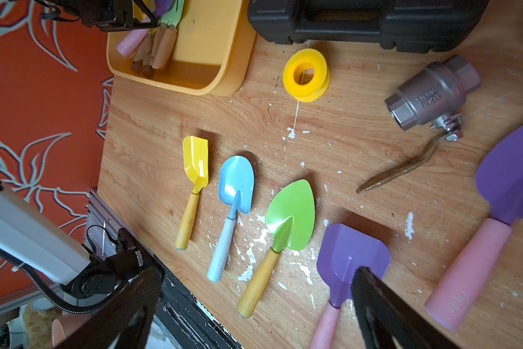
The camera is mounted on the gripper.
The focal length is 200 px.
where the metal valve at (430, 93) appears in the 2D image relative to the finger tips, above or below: above
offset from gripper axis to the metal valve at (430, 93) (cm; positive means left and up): (-15.9, 5.8)
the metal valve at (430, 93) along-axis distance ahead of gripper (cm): 13.2
